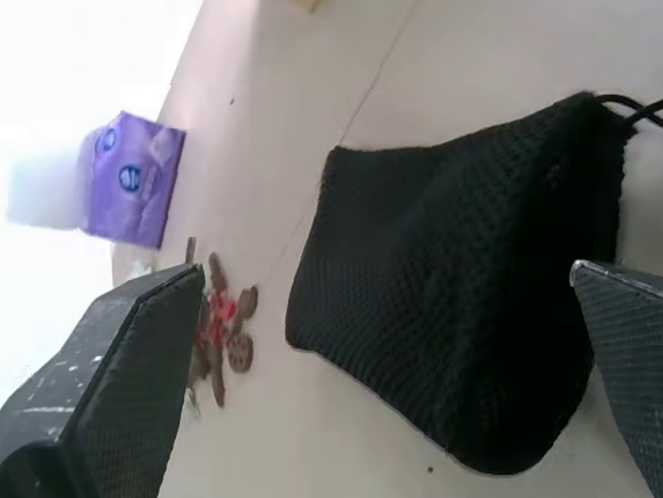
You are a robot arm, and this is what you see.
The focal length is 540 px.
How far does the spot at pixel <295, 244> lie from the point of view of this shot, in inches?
About 11.0 inches.

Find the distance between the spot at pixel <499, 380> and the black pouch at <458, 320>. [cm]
About 1.7 centimetres.

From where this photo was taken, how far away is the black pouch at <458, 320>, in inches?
About 5.0 inches.

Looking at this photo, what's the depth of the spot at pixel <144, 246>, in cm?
About 48.8 centimetres.

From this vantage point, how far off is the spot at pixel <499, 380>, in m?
About 0.119 metres.

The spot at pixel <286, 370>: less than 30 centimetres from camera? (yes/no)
Yes.

